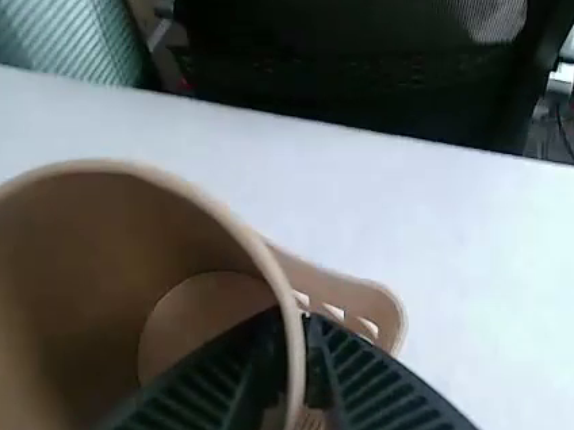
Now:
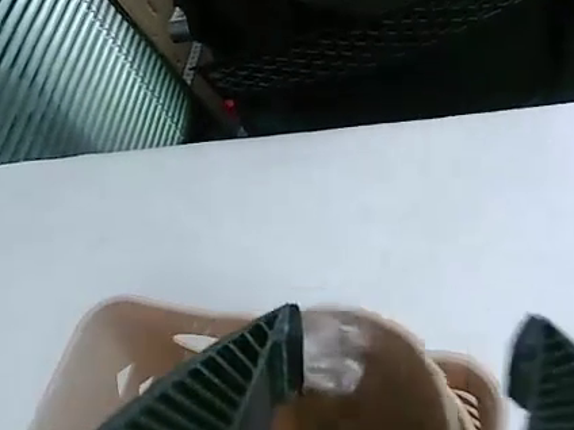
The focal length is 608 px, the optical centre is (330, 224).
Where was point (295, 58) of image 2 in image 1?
[267, 65]
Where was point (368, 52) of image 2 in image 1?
[333, 80]
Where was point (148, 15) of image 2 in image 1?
out of view
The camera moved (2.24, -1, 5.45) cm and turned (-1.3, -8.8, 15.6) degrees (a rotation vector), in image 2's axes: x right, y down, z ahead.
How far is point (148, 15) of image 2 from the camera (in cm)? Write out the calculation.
Match in image 1: out of view, so can't triangulate
Estimated depth ≈ 117.1 cm
